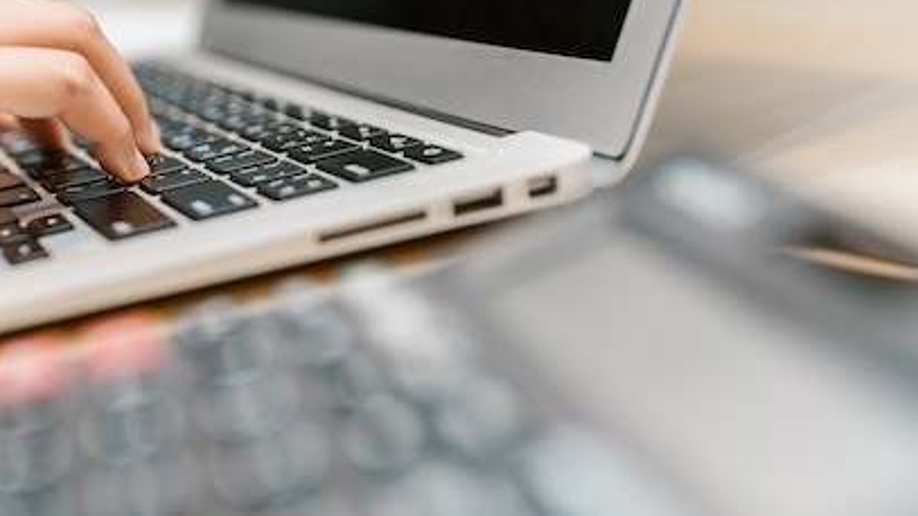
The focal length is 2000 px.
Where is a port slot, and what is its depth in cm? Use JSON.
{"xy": [375, 226], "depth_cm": 49.5}
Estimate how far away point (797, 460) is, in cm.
33.4
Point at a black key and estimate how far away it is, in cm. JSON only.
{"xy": [122, 215], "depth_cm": 51.4}
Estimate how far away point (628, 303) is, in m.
0.378
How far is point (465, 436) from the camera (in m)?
0.350
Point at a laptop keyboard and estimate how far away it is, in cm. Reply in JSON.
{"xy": [181, 179], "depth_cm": 54.9}
